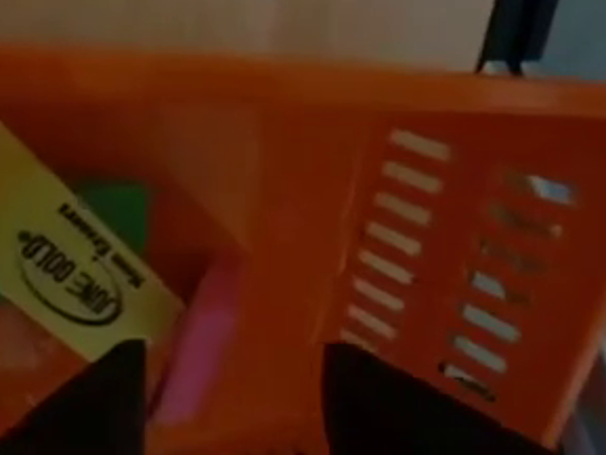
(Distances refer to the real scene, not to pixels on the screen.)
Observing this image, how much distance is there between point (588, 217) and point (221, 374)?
8.6 centimetres

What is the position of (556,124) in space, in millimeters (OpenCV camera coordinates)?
(42, -17, 124)

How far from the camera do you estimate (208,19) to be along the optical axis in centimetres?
12.9

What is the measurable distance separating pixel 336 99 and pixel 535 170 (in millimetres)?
63

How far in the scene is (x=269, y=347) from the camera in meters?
0.168

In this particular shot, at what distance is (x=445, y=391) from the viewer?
147 millimetres

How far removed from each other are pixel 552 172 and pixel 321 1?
55 mm

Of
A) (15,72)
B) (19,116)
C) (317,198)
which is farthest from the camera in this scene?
(317,198)

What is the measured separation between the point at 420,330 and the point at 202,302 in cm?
4.7

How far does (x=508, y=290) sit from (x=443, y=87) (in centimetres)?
6.0

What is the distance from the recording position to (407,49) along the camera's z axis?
15.9cm

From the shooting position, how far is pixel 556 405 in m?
0.129

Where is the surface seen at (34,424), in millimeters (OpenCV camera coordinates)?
(-29, 22, 70)

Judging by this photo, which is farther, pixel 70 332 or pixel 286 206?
pixel 286 206

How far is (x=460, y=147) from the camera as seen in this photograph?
0.139m

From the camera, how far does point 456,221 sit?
14.2cm

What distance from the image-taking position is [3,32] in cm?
10.7

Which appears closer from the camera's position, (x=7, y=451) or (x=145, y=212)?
(x=7, y=451)

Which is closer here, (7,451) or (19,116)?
(7,451)

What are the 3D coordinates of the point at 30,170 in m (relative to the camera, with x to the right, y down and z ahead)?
(-0.047, -0.010, 0.112)

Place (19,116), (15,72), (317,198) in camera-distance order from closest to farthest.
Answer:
(15,72) → (19,116) → (317,198)

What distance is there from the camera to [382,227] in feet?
0.529

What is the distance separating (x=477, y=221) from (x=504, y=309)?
0.017m
